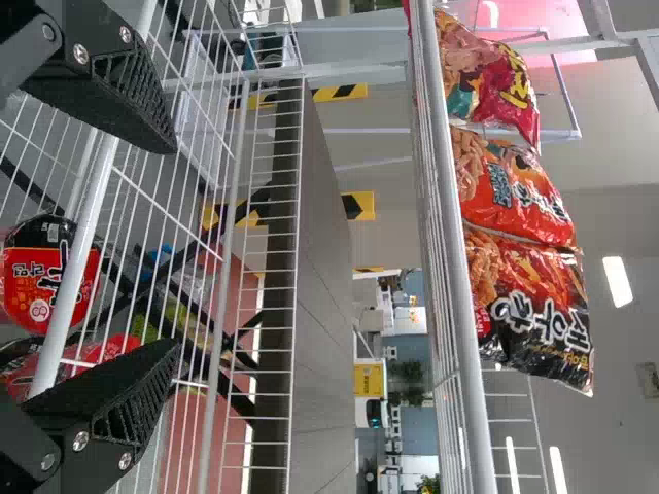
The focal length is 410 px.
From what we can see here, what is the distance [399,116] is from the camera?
6.115 ft
